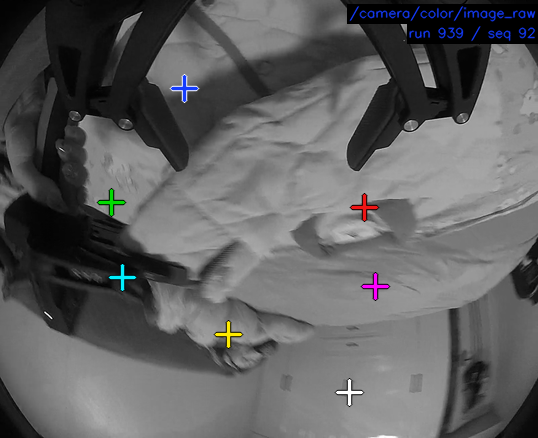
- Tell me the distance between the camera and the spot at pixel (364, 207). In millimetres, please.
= 295
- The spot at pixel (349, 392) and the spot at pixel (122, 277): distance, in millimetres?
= 2542
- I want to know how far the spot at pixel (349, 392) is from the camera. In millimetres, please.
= 1579
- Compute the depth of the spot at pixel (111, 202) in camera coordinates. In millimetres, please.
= 443
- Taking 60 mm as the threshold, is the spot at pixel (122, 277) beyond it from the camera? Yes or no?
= yes
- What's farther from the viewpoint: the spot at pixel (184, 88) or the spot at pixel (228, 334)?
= spot at pixel (228, 334)
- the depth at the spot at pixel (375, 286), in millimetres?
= 633
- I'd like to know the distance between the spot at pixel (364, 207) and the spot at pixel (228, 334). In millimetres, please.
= 1011
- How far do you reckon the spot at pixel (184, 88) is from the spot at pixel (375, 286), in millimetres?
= 750
